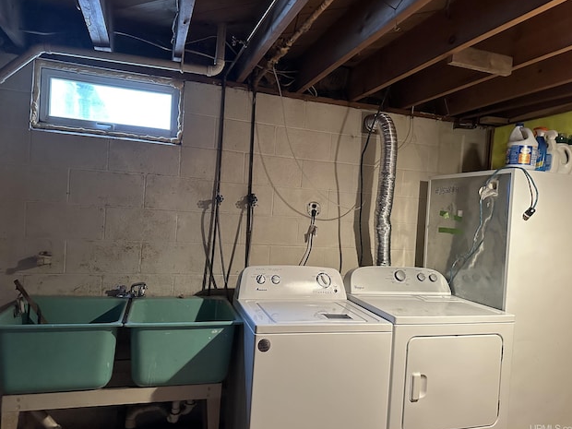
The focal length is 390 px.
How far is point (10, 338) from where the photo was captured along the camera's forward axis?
1570 mm

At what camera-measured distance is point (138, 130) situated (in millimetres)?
2153

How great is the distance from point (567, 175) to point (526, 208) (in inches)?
13.0

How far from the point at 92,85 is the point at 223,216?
0.99m

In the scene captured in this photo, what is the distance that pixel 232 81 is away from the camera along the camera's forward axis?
2.26 meters

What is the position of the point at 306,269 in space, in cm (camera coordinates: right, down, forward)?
(11, 30, 213)

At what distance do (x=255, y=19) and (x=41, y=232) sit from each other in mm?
1536

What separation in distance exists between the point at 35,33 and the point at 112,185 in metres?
0.82

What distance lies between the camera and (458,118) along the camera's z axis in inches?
107

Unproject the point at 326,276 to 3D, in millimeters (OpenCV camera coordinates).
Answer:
(219, 337, 2143)

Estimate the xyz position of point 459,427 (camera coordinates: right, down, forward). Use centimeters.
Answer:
(79, 96, 177)

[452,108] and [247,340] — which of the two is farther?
[452,108]

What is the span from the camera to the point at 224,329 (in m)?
1.77

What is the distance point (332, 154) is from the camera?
2.46m

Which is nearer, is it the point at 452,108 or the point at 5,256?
the point at 5,256

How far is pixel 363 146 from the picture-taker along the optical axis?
2522 millimetres

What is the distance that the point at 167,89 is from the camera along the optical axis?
220 centimetres

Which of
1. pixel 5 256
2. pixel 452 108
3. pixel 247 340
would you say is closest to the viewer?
pixel 247 340

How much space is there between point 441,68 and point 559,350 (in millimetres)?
1638

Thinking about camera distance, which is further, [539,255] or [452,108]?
[452,108]

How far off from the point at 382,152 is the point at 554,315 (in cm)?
127

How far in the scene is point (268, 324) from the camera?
5.16 ft

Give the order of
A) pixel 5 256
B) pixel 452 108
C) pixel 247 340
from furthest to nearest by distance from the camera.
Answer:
1. pixel 452 108
2. pixel 5 256
3. pixel 247 340
